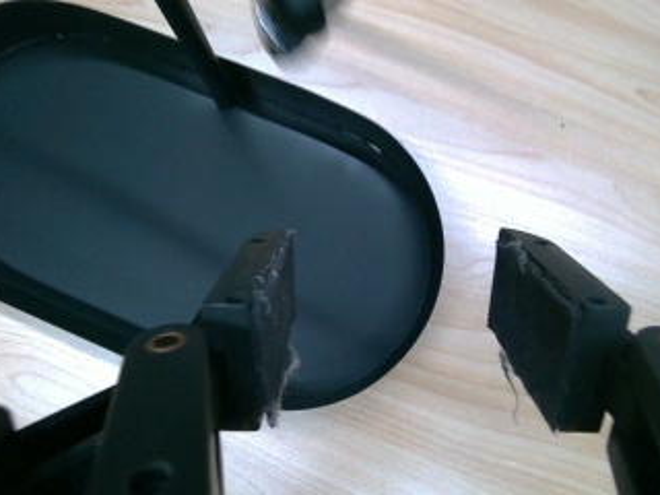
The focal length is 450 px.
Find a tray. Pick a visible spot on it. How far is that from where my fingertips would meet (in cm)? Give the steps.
Where the fingertips would meet: at (393, 273), depth ≈ 11.2 cm
Tray: at (407, 207), depth ≈ 24.8 cm
Ahead = object depth − fingertip depth = 24.8 − 11.2 = 13.6 cm
Right of the fingertips ≈ 1.8 cm
Down from the fingertips ≈ -2.9 cm
Straight-line distance = √(ahead² + right² + down²) = √(13.6² + 1.8² + (-2.9)²) = 14.0 cm
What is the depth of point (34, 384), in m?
0.23
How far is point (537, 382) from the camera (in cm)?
8.5
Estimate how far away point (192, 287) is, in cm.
24.1
